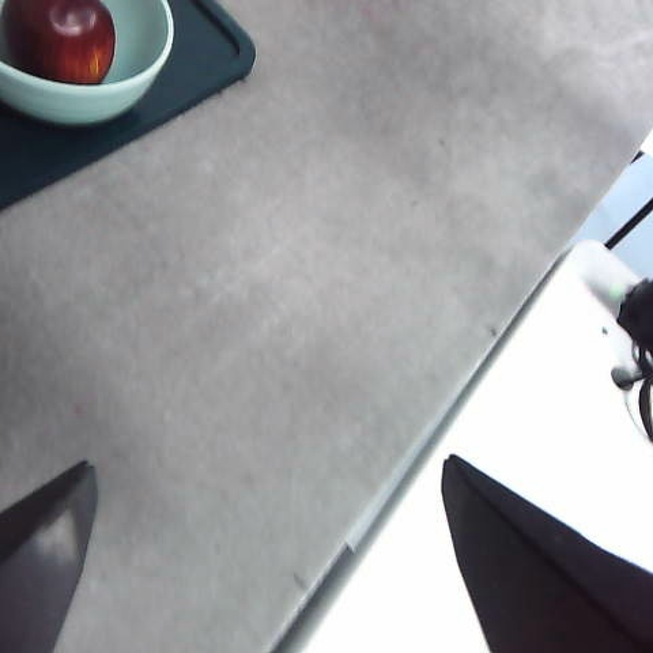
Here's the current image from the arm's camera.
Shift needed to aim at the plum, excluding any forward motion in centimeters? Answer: Left: 11.3 cm / up: 10.1 cm.
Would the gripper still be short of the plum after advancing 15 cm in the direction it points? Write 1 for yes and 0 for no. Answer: 1
